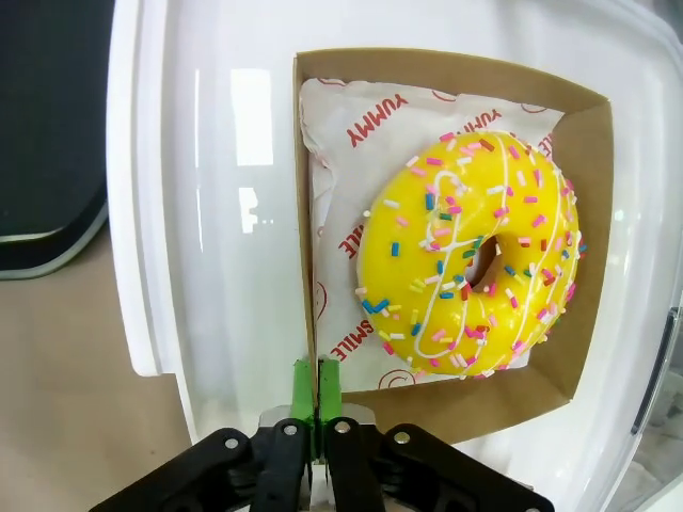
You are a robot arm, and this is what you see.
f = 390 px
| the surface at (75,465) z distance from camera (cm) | 15.6 |
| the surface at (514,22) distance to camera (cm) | 14.1 |
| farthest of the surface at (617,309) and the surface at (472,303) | surface at (617,309) |
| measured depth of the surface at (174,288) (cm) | 12.6 |
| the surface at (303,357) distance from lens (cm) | 15.5 |
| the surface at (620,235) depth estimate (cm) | 17.9 |
